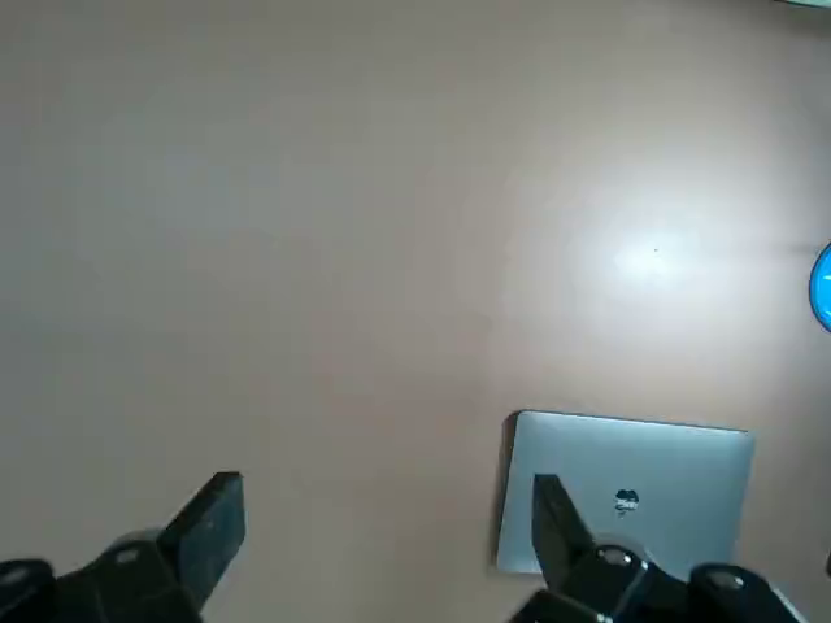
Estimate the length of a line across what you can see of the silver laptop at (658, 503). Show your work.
Physical span ≈ 30.0 cm
Endpoints: (507, 490), (741, 511)
Span in pixels = sqrt((741 - 507)^2 + (511 - 490)^2) = 235 px
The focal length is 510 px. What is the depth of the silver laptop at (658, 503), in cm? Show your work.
Distance from the camera = focal length * physical span / span in pixels = 510 * 30.0 / 235 = 65.1 cm
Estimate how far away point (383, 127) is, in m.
0.573
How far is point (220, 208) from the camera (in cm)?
57.9
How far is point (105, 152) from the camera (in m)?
0.568
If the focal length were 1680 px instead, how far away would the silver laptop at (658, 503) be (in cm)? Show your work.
Distance from the camera = focal length * physical span / span in pixels = 1680 * 30.0 / 235 = 214.5 cm
